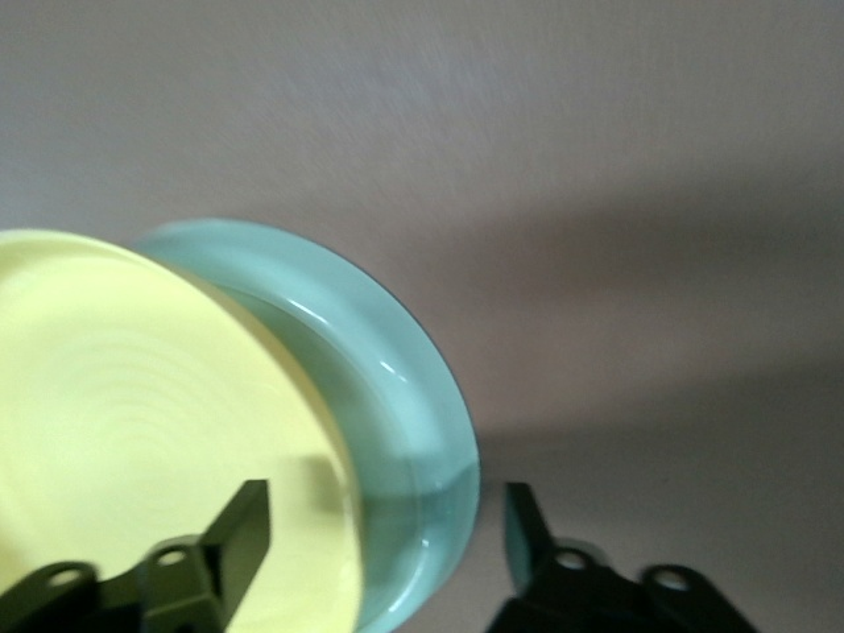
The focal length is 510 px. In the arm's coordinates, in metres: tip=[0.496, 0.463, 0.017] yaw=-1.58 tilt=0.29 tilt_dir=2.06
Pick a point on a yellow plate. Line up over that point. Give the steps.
Yellow plate: at (145, 398)
Going straight down, the gripper lands at: (399, 489)
Gap right in the image ≈ -0.093 m
Gap up in the image ≈ 0.025 m
Image right, in the arm's axes = (cos(yaw), sin(yaw)) = (cos(-1.58), sin(-1.58)) = (-0.009, -1.000)
Image up, in the arm's axes = (-sin(yaw), cos(yaw)) = (1.000, -0.009)
Move = gap right × image right + gap up × image up = -0.093 × (-0.009, -1.000) + 0.025 × (1.000, -0.009) = (0.026, 0.093) m
Goal = tip + move = (0.496, 0.463) + (0.026, 0.093) = (0.522, 0.556) m
Distance to move = √(0.026² + 0.093²) = 0.097 m
Lined up before the move (within 0.02 m)? 0.097 ≥ 0.02, so no
